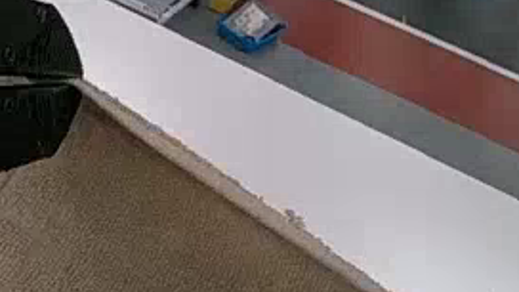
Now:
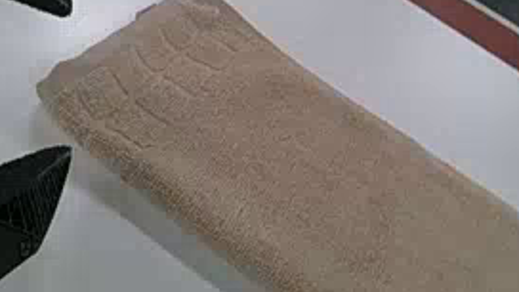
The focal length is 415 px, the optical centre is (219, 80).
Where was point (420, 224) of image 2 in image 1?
out of view
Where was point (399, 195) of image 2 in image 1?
out of view
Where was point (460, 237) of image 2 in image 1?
out of view
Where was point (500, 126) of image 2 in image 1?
[394, 250]
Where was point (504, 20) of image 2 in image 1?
[445, 44]
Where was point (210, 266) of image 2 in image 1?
out of view
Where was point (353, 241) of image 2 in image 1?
out of view
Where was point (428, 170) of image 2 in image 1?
out of view
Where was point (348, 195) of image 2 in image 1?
out of view
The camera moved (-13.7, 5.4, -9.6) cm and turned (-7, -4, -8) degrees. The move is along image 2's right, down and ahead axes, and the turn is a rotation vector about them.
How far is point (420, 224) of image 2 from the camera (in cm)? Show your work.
Same point in image 1: out of view, so can't triangulate
Depth by eye ≈ 27.3 cm
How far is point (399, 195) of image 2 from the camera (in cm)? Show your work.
Same point in image 1: out of view, so can't triangulate
Depth by eye ≈ 28.3 cm
